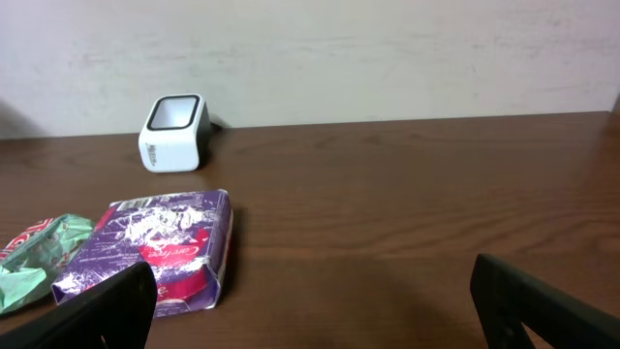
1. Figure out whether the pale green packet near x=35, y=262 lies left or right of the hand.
left
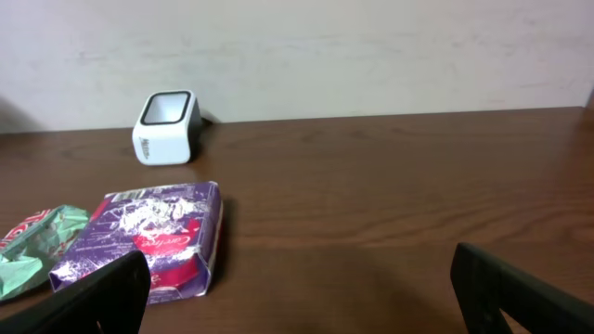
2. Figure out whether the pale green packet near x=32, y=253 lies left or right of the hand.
left
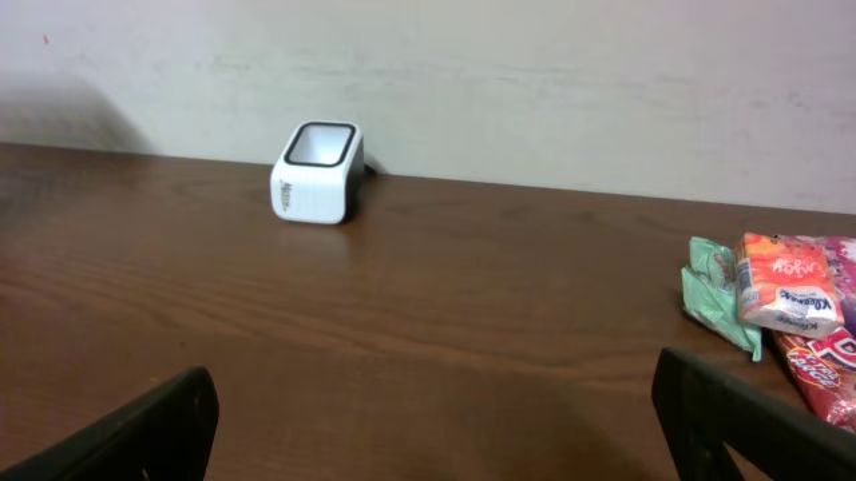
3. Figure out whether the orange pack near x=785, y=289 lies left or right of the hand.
right
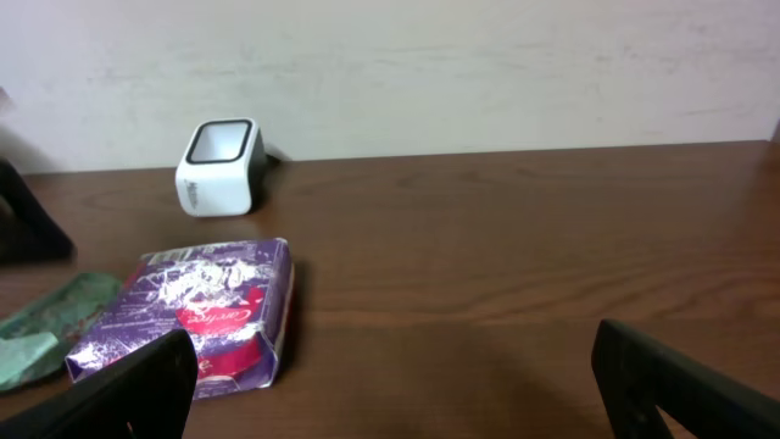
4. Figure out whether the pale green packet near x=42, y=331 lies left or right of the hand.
left
